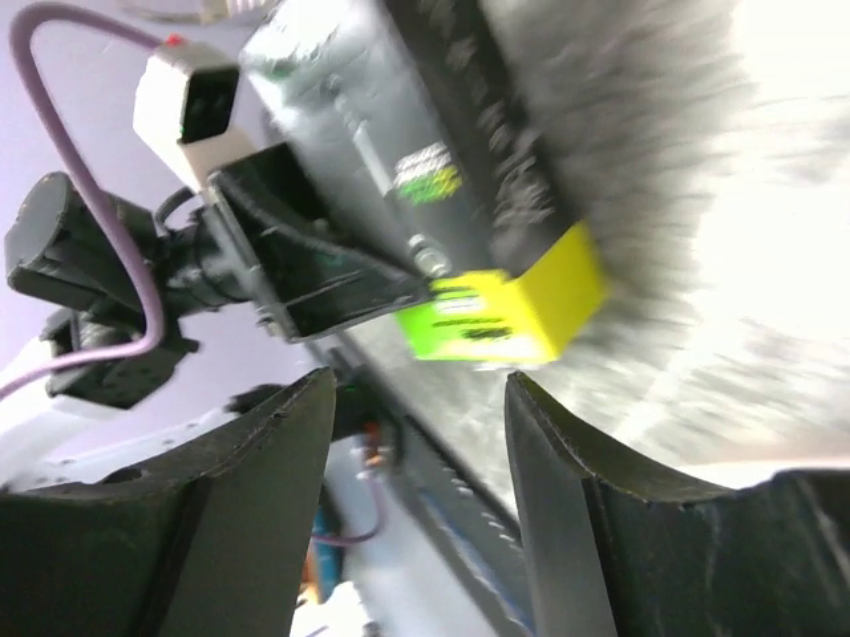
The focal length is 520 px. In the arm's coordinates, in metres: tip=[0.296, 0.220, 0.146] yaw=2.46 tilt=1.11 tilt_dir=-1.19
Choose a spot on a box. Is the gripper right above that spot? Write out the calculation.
Box: pixel (391, 96)
Going straight down, the gripper lands at: (714, 294)
Error right in the picture ≈ -0.081 m
Error up in the picture ≈ 0.072 m
Picture right, in the arm's axes = (cos(yaw), sin(yaw)) = (cos(2.46), sin(2.46)) = (-0.777, 0.630)
Picture up, in the arm's axes = (-sin(yaw), cos(yaw)) = (-0.630, -0.777)
Move = error right × picture right + error up × picture up = -0.081 × (-0.777, 0.630) + 0.072 × (-0.630, -0.777) = (0.018, -0.107) m
Target = tip + move = (0.296, 0.220) + (0.018, -0.107) = (0.314, 0.113) m
Length of the move = √(0.018² + (-0.107)²) = 0.109 m
Lined up (within 0.02 m)? 0.109 ≥ 0.02, so no
